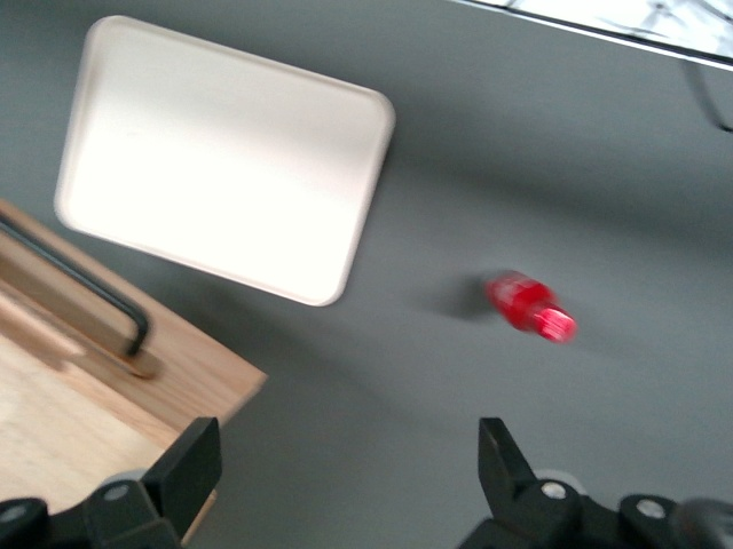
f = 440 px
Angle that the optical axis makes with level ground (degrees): 82
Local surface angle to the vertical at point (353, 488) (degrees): 90
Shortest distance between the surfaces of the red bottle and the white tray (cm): 16
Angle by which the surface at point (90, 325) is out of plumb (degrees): 10
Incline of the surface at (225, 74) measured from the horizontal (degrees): 0
